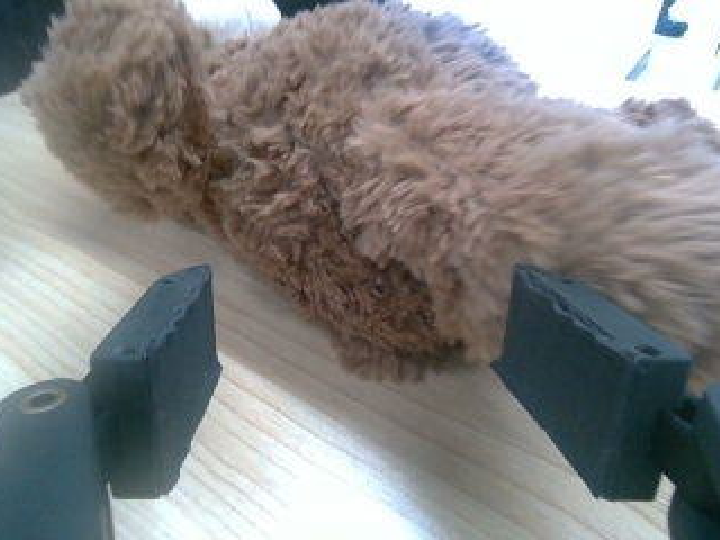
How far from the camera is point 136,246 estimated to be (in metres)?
0.26

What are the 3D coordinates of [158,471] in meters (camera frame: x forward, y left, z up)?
(0.066, 0.028, -0.028)

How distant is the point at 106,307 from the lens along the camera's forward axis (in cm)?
21.9

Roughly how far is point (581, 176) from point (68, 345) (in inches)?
8.04

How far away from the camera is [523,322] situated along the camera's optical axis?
0.312 feet

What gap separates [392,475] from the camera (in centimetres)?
15.9

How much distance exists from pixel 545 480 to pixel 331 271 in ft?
0.31

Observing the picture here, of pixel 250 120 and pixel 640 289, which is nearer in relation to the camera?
pixel 640 289

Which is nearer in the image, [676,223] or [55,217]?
[676,223]

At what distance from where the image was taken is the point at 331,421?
0.17 metres

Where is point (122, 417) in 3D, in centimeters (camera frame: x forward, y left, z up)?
(6.2, 3.1, -1.9)

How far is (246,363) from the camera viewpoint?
0.636 feet

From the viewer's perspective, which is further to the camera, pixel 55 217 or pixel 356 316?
pixel 55 217

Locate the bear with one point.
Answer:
(428,178)

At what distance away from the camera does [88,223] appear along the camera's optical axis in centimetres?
27.4

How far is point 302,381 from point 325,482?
41mm

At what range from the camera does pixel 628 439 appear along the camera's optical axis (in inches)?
2.86

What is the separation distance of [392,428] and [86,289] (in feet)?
0.54
